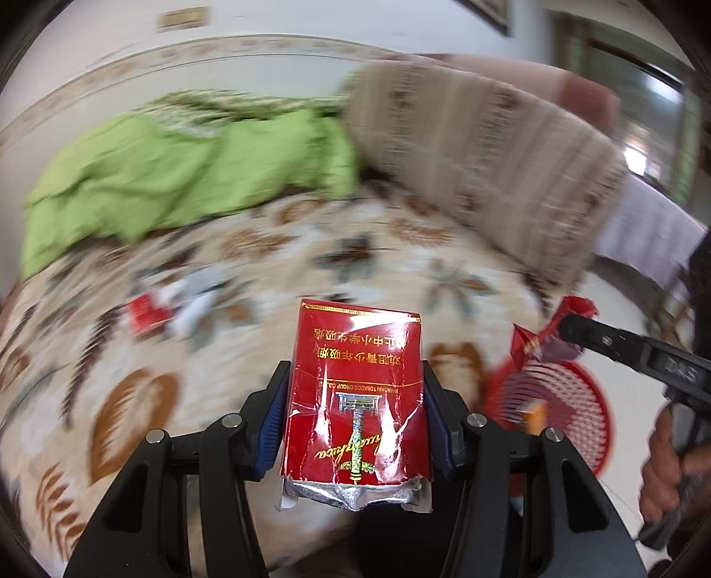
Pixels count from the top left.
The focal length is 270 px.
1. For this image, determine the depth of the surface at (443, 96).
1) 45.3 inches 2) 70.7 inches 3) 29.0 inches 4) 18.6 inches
4
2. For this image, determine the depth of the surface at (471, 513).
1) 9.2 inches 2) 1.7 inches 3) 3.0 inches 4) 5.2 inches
2
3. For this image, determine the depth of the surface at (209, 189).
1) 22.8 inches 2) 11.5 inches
1
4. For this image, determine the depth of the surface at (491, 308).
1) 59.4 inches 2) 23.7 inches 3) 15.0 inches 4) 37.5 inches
3
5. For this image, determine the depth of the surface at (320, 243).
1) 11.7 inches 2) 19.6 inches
2
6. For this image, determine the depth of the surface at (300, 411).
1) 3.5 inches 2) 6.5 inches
1
